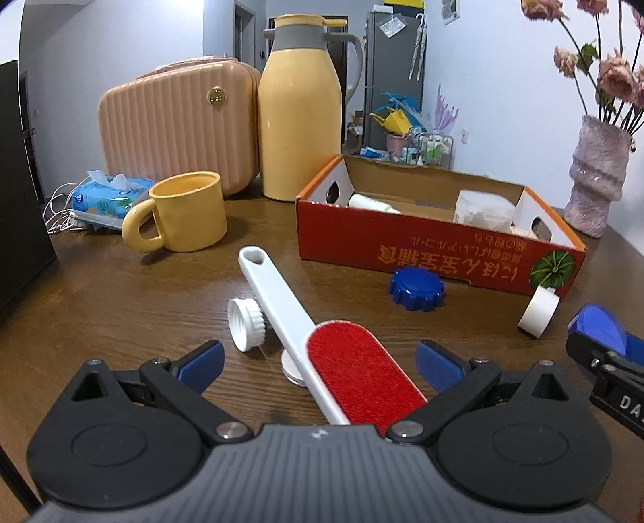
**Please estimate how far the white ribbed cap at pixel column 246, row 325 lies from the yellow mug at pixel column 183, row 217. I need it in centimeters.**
roughly 19.4 cm

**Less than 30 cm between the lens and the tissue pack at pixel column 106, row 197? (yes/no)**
no

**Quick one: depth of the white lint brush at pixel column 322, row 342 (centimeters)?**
Somewhere near 19.1 cm.

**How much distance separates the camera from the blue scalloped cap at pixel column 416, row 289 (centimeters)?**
It's 27.3 cm away.

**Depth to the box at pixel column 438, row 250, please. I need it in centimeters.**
The depth is 28.9 cm.

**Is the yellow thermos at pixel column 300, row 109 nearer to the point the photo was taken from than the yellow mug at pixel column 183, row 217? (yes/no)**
no

